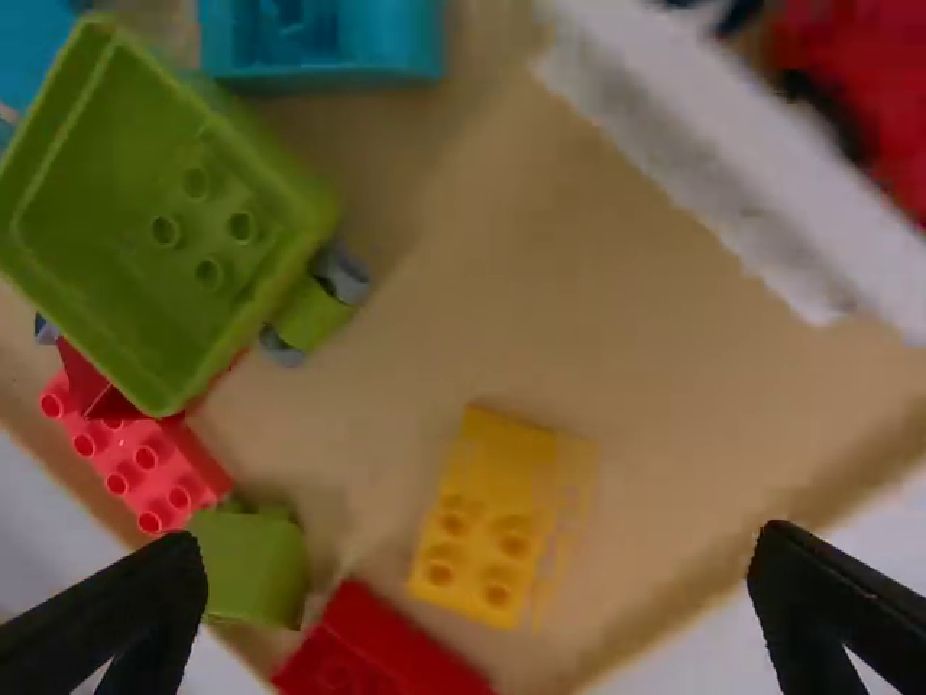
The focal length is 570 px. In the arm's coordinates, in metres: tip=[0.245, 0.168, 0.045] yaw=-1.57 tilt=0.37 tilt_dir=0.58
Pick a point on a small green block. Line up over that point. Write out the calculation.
Small green block: at (253, 566)
Where the gripper would land: (527, 438)
Error right in the picture ≈ -0.082 m
Error up in the picture ≈ -0.042 m
Picture right, in the arm's axes = (cos(yaw), sin(yaw)) = (cos(-1.57), sin(-1.57)) = (0.001, -1.000)
Picture up, in the arm's axes = (-sin(yaw), cos(yaw)) = (1.000, 0.001)
Move = error right × picture right + error up × picture up = -0.082 × (0.001, -1.000) + (-0.042) × (1.000, 0.001) = (-0.042, 0.082) m
Target = tip + move = (0.245, 0.168) + (-0.042, 0.082) = (0.203, 0.250) m
Distance to move = √((-0.042)² + 0.082²) = 0.092 m
Lined up before the move (within 0.02 m)? 0.092 ≥ 0.02, so no
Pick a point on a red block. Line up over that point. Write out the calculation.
Red block: at (378, 653)
Where the gripper would land: (527, 438)
Error right in the picture ≈ -0.044 m
Error up in the picture ≈ -0.070 m
Picture right, in the arm's axes = (cos(yaw), sin(yaw)) = (cos(-1.57), sin(-1.57)) = (0.001, -1.000)
Picture up, in the arm's axes = (-sin(yaw), cos(yaw)) = (1.000, 0.001)
Move = error right × picture right + error up × picture up = -0.044 × (0.001, -1.000) + (-0.070) × (1.000, 0.001) = (-0.070, 0.044) m
Target = tip + move = (0.245, 0.168) + (-0.070, 0.044) = (0.175, 0.212) m
Distance to move = √((-0.070)² + 0.044²) = 0.083 m
Lined up before the move (within 0.02 m)? 0.083 ≥ 0.02, so no
